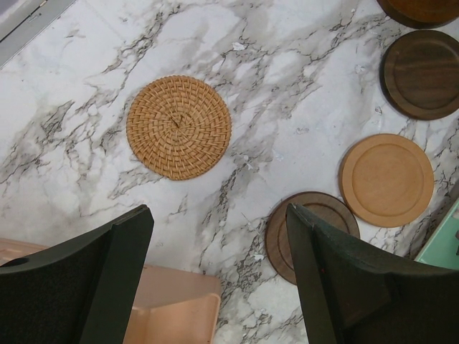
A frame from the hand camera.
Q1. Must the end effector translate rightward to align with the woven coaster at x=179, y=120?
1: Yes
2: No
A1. 2: No

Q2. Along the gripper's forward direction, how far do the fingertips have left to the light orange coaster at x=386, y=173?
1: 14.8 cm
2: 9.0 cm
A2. 2: 9.0 cm

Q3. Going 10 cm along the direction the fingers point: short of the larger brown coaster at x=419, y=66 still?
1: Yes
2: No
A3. 1: Yes

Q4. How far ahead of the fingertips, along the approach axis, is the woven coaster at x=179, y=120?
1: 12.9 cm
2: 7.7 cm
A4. 1: 12.9 cm

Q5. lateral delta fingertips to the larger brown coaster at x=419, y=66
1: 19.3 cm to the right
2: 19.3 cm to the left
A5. 1: 19.3 cm to the right

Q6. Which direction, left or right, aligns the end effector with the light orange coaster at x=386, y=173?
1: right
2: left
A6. 1: right

